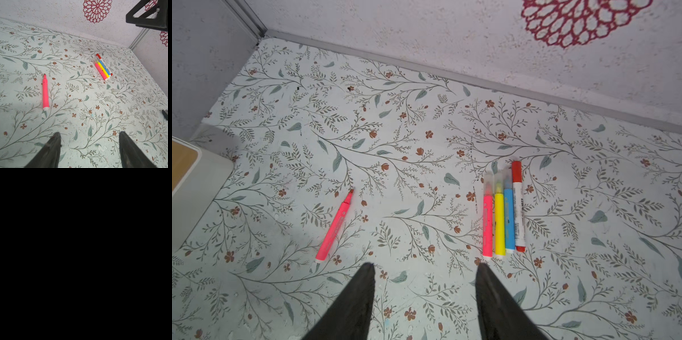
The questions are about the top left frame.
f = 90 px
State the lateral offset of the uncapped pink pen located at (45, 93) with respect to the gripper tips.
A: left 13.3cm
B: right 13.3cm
A
